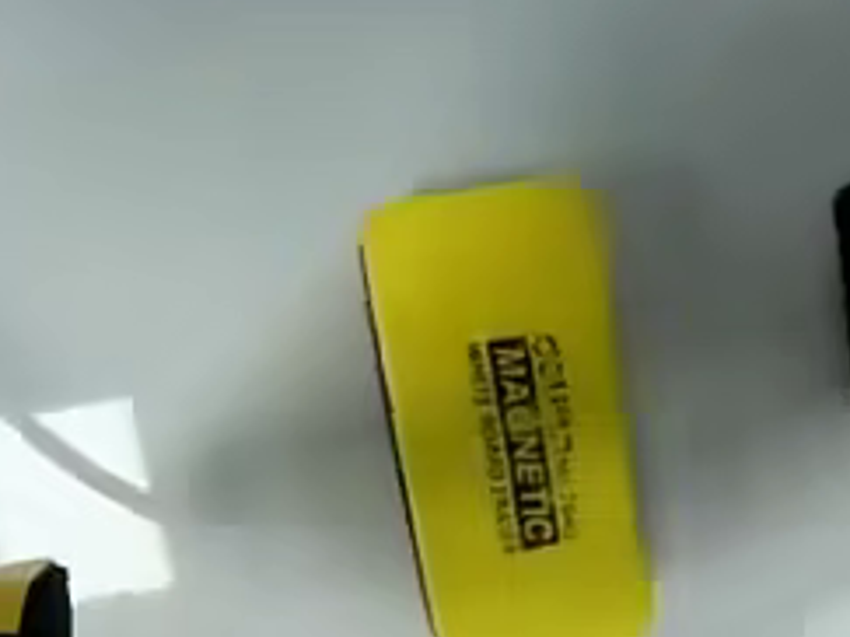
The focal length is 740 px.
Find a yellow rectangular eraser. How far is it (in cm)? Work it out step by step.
Pixel: (487, 278)
Opposite edges: (397, 450), (625, 417)
Apparent span = sqrt((625 - 397)^2 + (450 - 417)^2) = 230 px
Physical span: about 4.8 cm
Depth = focal length * physical span / apparent span = 740 * 4.8 / 230 = 15.4 cm
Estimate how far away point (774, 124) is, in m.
0.194
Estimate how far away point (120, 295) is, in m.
0.160
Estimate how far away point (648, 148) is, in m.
0.186
